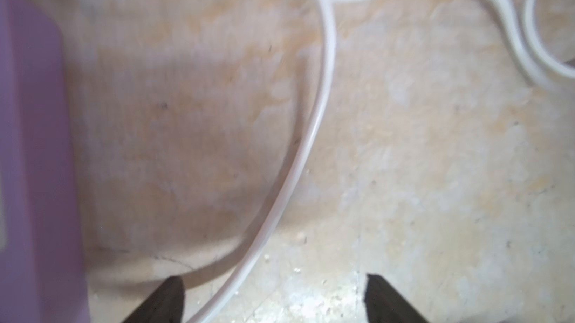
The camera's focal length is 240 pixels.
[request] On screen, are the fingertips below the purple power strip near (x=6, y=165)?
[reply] Yes.
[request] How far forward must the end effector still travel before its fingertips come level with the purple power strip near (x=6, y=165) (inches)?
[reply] Still 0.5 in.
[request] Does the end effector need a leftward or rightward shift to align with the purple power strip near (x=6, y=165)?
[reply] That's left.
